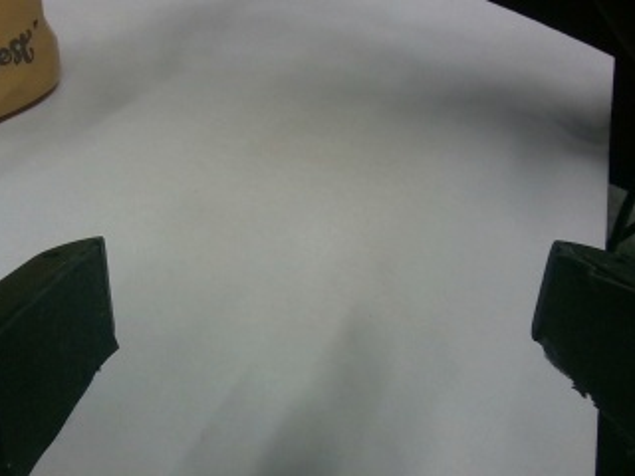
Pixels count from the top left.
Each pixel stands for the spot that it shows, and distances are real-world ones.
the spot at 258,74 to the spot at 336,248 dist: 6 inches
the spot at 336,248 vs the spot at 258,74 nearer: the spot at 336,248
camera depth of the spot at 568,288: 3 inches
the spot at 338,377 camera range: 6 inches
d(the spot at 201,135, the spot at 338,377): 6 inches
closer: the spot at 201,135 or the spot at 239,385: the spot at 239,385
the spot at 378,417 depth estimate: 6 inches
